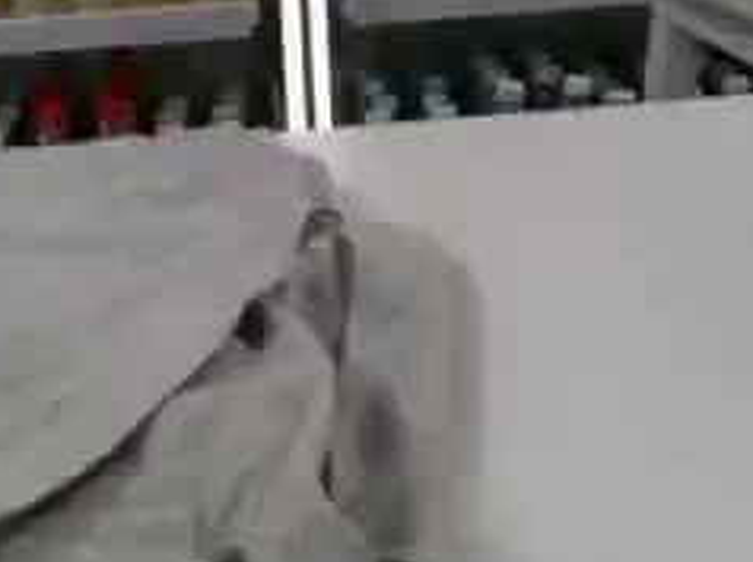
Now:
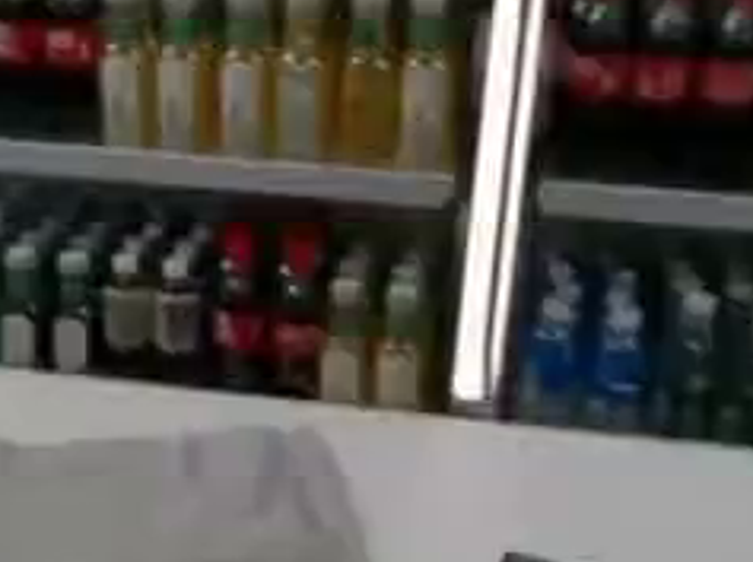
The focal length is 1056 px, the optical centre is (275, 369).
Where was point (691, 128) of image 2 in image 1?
out of view
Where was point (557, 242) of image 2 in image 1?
[364, 61]
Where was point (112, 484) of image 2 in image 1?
out of view
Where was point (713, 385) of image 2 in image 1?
hidden
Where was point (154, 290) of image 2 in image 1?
out of view
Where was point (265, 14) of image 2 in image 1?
out of view
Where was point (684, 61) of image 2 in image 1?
out of view
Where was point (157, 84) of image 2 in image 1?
out of view
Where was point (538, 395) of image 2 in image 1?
hidden
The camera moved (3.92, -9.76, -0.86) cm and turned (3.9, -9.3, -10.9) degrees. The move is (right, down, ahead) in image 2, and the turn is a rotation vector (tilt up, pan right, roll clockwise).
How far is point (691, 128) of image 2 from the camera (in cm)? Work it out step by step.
In image 1: out of view, so can't triangulate
Depth by eye ≈ 118.6 cm
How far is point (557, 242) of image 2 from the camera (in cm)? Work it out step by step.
In image 1: (364, 61)
Lens distortion: small
Corrected for the turn = (364, 61) rotated by (-3.9, 9.3, 10.9) degrees = (588, 168)
Parallax in y = 168 - 242 = -74 px
Pixels from centre = 168 - 369 = -201 px
Depth = (focal length · move down - pixels from centre · move ahead) / parallax = (1056 · (-9.76) - (-201) · (-0.86)) / (-74) = (-10306.56 - 172.86) / (-74) = -10479.42 / (-74) = 141.6 cm
